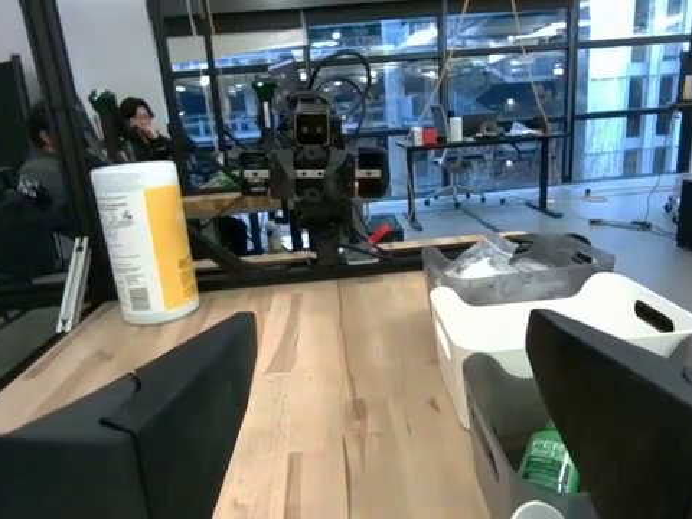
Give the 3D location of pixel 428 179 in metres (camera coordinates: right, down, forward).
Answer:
(0.835, -0.803, 4.707)

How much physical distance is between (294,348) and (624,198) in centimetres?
483.4

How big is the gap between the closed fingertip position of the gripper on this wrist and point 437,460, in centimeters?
28.5

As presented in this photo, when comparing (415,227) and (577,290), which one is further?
(415,227)

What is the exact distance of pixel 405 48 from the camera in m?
4.457

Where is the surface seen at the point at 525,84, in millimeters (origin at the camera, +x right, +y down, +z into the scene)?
(1758, -1713, 4533)

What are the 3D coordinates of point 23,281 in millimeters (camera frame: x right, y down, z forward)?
(-566, 39, 832)

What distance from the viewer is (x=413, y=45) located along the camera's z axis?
4.447 meters

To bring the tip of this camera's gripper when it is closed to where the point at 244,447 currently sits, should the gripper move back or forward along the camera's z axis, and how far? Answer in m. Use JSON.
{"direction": "forward", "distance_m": 0.281}

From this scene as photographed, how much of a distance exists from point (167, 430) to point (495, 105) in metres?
4.999

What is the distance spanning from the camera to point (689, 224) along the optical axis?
3114 mm

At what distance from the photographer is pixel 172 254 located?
647 millimetres

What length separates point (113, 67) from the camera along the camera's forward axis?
3.588m

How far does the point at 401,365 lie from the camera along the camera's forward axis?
491 millimetres

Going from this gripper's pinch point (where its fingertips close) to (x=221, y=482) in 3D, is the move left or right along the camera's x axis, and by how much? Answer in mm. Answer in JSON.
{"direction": "left", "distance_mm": 36}

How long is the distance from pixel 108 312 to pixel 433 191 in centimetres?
428.1

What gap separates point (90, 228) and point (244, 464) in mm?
509

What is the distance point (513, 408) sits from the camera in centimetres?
35.0

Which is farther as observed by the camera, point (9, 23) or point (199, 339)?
point (9, 23)

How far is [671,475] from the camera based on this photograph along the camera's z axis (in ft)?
0.213

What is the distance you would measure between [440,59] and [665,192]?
2.479 meters

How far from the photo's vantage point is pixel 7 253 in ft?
2.792

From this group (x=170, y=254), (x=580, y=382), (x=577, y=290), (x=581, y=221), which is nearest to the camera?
(x=580, y=382)

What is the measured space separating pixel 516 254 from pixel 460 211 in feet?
13.714

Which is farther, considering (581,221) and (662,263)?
(581,221)

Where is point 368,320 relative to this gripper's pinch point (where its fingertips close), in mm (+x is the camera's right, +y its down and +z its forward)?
(16, 60, 495)

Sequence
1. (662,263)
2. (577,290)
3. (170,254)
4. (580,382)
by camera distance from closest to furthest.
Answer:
(580,382) < (577,290) < (170,254) < (662,263)
